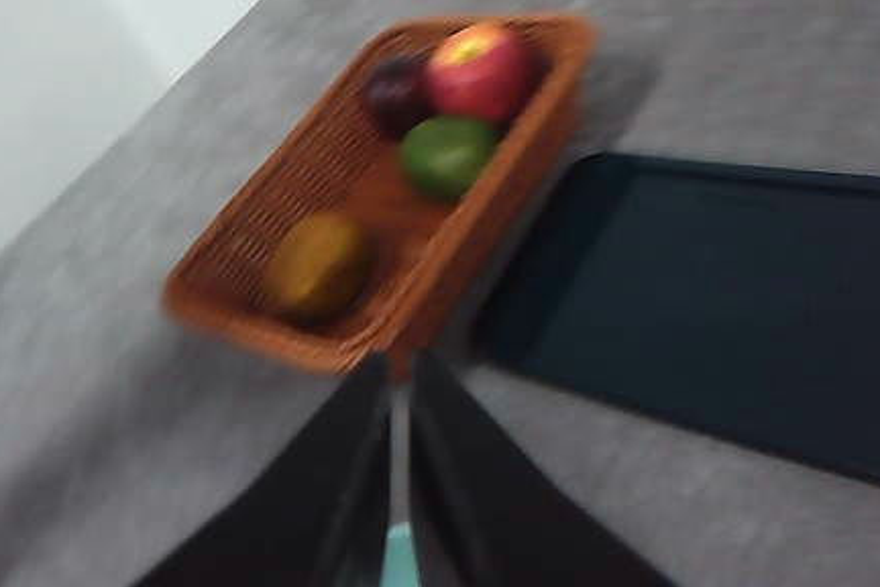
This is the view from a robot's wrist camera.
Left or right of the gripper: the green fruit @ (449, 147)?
right

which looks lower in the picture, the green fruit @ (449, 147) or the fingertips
the fingertips

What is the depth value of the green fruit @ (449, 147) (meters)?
0.560 m

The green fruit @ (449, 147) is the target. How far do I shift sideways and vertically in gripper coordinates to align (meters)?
right by 0.033 m / down by 0.123 m

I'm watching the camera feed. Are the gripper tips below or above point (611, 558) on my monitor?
above

